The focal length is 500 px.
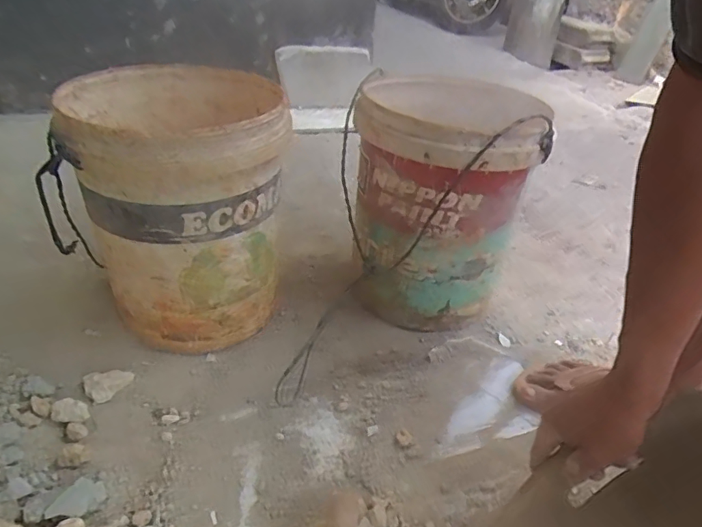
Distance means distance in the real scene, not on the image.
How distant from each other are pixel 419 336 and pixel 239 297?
0.312 metres

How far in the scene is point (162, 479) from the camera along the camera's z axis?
1.937 ft

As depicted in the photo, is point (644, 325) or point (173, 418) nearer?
point (644, 325)

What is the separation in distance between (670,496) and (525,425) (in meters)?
0.212

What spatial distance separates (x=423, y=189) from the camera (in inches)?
28.88

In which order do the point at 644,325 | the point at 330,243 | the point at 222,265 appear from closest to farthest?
the point at 644,325 → the point at 222,265 → the point at 330,243

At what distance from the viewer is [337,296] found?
2.978ft

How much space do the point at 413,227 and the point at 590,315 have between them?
43.5 cm

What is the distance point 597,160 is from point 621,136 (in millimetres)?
237

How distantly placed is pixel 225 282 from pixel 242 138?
22.0cm

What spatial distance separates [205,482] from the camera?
0.595m

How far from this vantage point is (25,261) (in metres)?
0.965

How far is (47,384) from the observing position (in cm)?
71.7

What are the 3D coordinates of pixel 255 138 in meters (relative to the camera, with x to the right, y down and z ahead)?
(-0.121, -0.157, 0.632)

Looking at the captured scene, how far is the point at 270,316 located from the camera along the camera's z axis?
86.5 centimetres

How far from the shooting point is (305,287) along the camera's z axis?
0.949 metres

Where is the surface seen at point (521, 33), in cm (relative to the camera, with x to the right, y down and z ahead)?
(88.3, -119.4, 259.9)

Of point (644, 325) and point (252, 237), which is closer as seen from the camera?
point (644, 325)

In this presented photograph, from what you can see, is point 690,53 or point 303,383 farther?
point 303,383

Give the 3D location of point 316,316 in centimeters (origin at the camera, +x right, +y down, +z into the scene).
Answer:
(-6.0, 9.2, 86.9)

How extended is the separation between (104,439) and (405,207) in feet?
1.712

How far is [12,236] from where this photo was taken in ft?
3.549

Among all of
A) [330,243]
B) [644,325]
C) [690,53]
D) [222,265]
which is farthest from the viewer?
[330,243]
